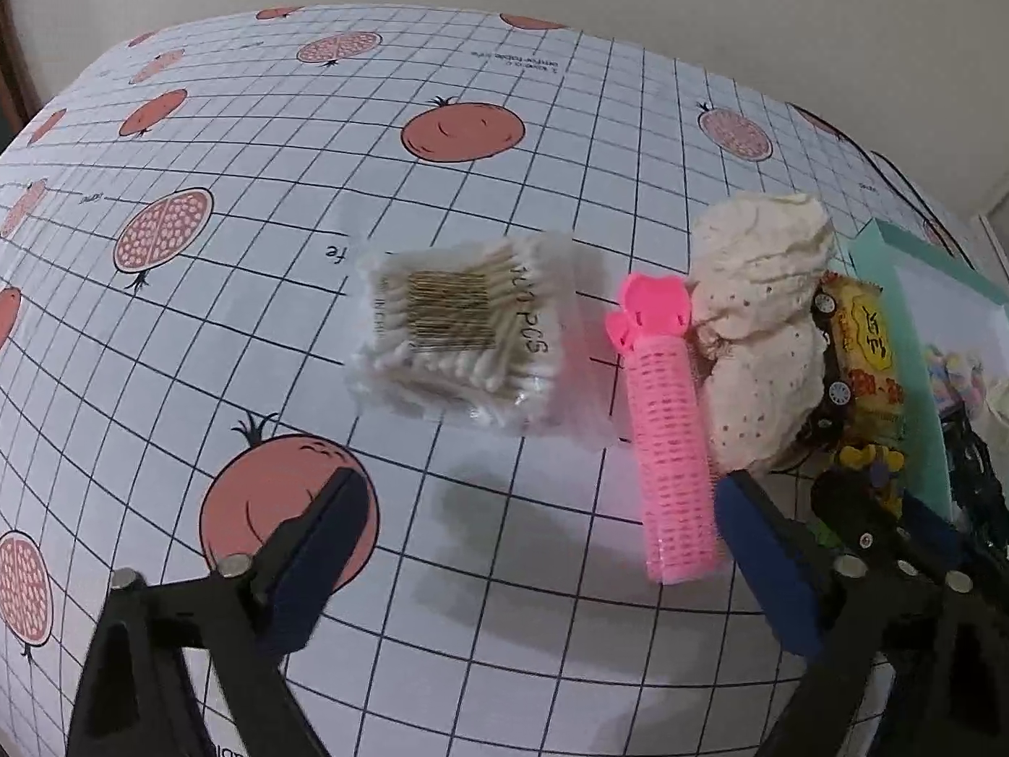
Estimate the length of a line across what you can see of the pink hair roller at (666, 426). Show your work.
True span ≈ 2.4 cm
Opposite edges: (631, 431), (704, 422)
Span in pixels = sqrt((704 - 631)^2 + (431 - 422)^2) = 74 px
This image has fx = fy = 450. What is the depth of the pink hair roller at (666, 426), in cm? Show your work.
Depth = focal length * true span / span in pixels = 450 * 2.4 / 74 = 14.6 cm
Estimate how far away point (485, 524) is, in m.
0.135
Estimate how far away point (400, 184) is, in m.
0.199
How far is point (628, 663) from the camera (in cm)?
11.8
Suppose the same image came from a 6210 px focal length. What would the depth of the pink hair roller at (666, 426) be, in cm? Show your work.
Depth = focal length * true span / span in pixels = 6210 * 2.4 / 74 = 201.4 cm
